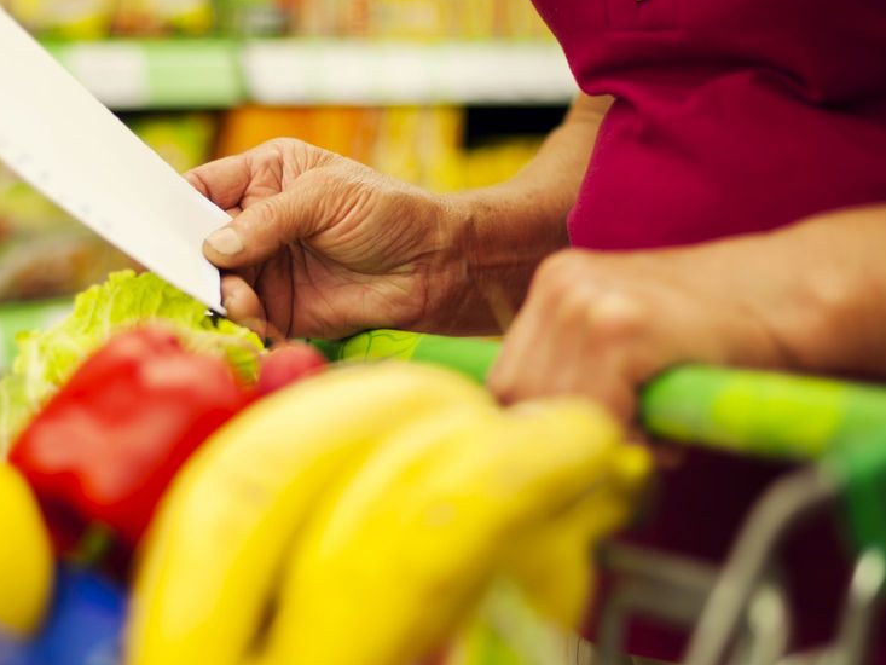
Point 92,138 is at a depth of 115.9 centimetres.
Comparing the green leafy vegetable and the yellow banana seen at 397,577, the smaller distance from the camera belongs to the yellow banana.
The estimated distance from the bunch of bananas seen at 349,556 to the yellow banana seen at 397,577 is 2.2 centimetres.
